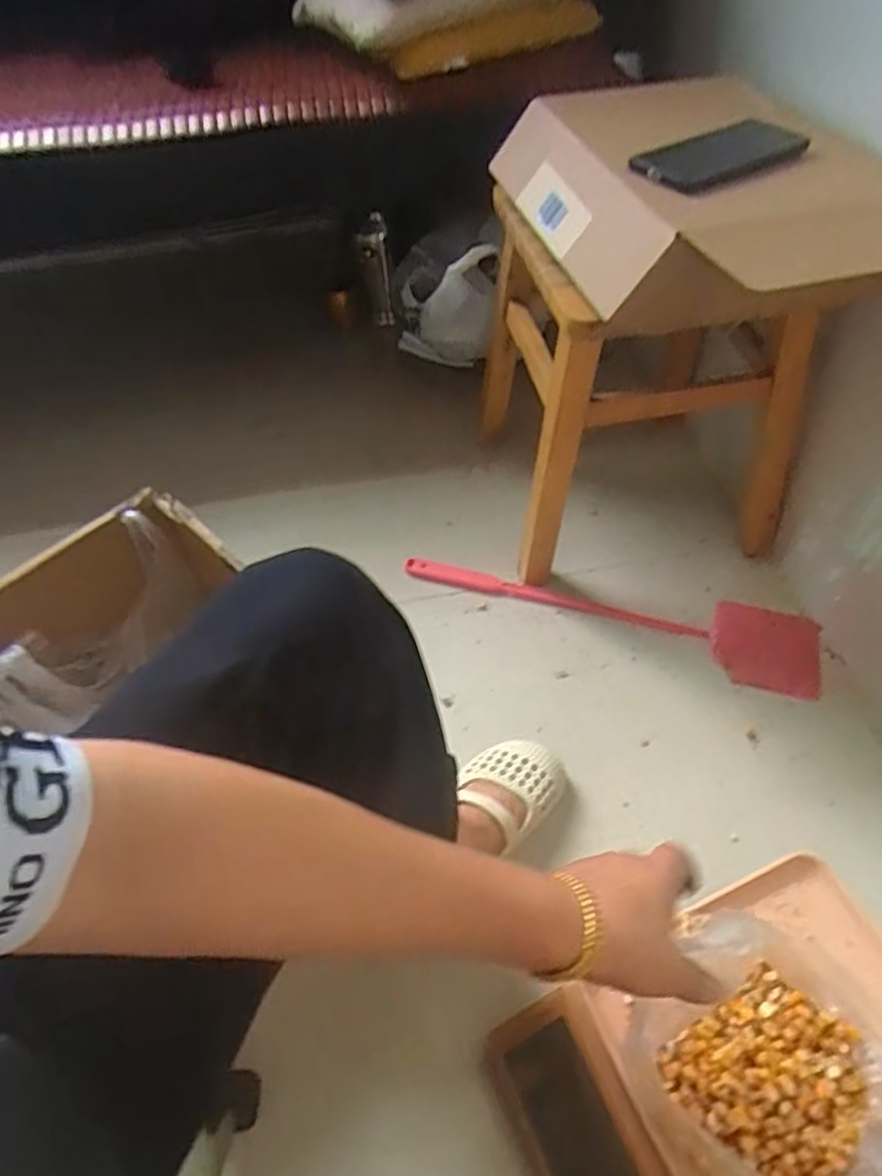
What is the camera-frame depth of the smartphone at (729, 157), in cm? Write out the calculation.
Edges: (648, 181), (799, 132)
Physical size parallel to the image plane ≈ 14.6 cm
Apparent size = √((799 − 648)² + (181 − 132)²) = 159 px
Focal length ≈ 680 px
Depth = focal length × physical size ÷ apparent size = 680 × 14.6 ÷ 159 = 62.4 cm
